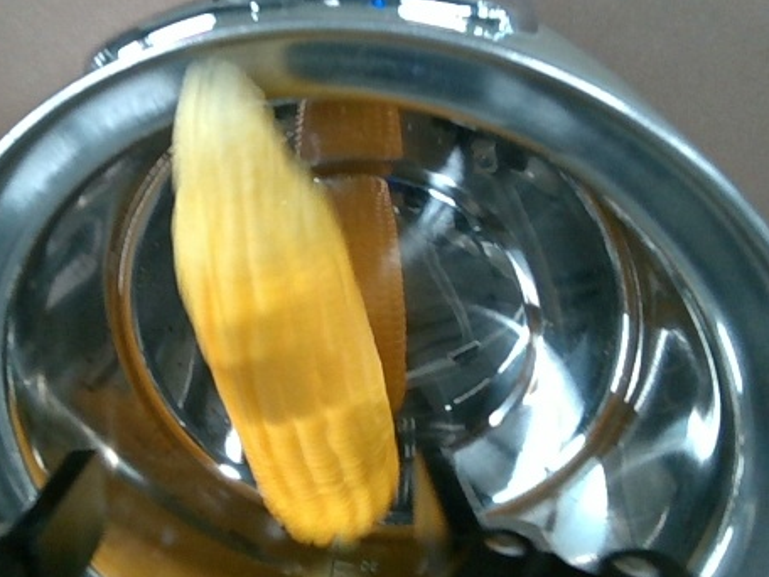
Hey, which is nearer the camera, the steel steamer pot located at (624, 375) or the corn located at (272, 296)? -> The corn
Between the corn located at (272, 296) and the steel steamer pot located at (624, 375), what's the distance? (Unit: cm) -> Approx. 12.4 centimetres
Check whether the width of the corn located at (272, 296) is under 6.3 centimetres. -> Yes
